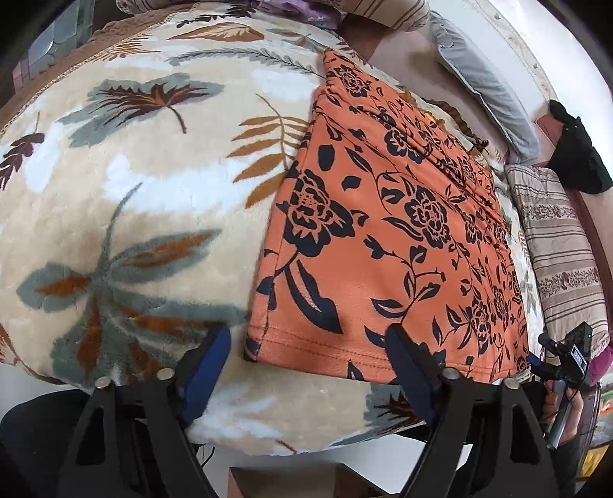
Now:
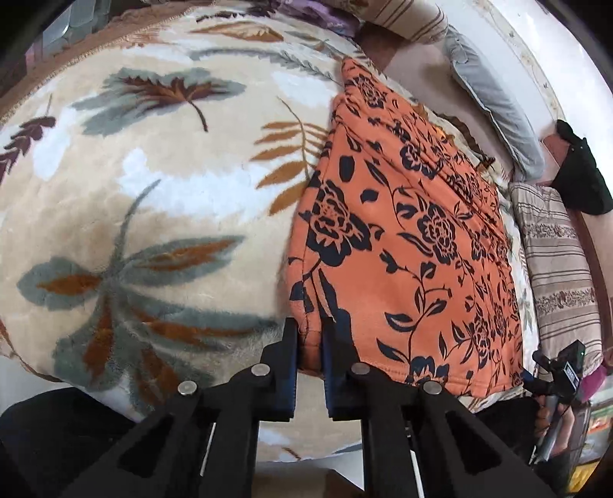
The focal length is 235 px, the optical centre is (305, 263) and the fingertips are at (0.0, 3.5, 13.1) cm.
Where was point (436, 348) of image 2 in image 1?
[430, 334]
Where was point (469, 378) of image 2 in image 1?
[470, 364]
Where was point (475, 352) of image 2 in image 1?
[474, 336]
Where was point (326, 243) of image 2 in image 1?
[302, 235]
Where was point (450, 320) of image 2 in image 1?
[444, 304]
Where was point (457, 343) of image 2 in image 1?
[453, 328]
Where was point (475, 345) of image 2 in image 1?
[473, 330]
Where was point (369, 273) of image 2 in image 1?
[353, 259]
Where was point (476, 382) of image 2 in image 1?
[478, 368]
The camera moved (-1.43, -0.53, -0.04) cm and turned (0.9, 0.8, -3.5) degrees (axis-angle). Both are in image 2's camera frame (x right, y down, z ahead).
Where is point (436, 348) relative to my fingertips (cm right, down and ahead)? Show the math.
Same point in image 1: (430, 334)
Lens distortion: too large to triangulate
Depth: about 15.9 cm
Right of the camera: about 10.6 cm
Down from the camera: about 6.9 cm
Offset = (right, down, depth) - fingertips = (10.6, 6.9, 15.9) - (0.0, 3.5, 13.1) = (10.6, 3.4, 2.8) cm
Between the fingers? no
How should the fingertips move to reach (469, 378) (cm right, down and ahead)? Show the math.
Same point in image 1: (470, 364)
Lens distortion: too large to triangulate
Depth: about 17.4 cm
Right of the camera: about 16.7 cm
Down from the camera: about 11.7 cm
Offset = (right, down, depth) - fingertips = (16.7, 11.7, 17.4) - (0.0, 3.5, 13.1) = (16.7, 8.2, 4.3) cm
Between the fingers? no
